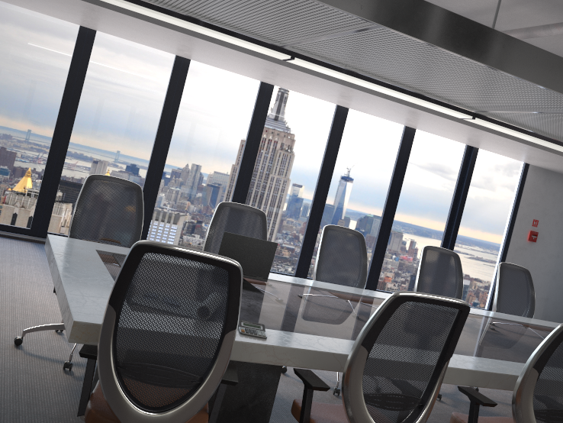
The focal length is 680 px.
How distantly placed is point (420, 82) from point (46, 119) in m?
5.02

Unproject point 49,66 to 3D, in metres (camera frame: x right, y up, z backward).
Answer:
(-2.66, 1.67, -7.92)

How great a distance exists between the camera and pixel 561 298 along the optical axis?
11.2m

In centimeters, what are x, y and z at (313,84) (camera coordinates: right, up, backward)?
(36, 145, -767)

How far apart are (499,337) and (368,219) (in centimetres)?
518

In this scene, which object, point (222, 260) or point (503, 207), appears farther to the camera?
point (503, 207)

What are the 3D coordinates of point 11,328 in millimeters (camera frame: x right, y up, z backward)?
(-1849, -800, -4801)

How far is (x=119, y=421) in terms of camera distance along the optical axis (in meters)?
2.50

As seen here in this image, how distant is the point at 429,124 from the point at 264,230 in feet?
13.5

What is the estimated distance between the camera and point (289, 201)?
925cm

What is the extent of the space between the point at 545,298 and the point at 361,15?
922 cm

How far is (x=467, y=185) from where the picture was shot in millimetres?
10205

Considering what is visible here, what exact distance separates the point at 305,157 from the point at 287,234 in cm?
108

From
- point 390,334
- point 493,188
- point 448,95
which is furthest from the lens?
point 493,188

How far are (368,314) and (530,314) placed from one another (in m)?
2.76

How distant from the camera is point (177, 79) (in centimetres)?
844

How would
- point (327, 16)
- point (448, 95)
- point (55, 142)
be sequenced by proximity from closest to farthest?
point (327, 16)
point (448, 95)
point (55, 142)

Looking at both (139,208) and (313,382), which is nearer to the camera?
(313,382)

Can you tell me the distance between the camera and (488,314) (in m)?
5.61

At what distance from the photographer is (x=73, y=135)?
812 centimetres

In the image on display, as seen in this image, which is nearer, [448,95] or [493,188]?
[448,95]

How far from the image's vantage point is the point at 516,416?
10.5 ft

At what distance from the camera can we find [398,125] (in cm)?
970
